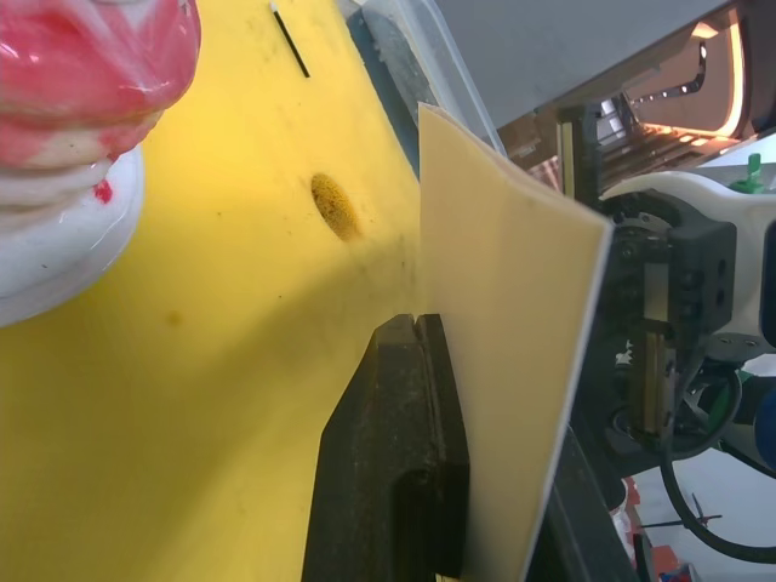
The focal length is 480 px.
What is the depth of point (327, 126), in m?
0.28
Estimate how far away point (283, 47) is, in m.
0.27
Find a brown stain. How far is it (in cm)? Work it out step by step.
Pixel: (332, 203)
Endpoints: (314, 175), (355, 239)
Apparent size = √((355 − 314)² + (239 − 175)²) = 76 px
Real size ≈ 4.0 cm
Distance = focal length × real size ÷ apparent size = 480 × 4.0 ÷ 76 = 25.3 cm
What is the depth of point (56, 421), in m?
0.11
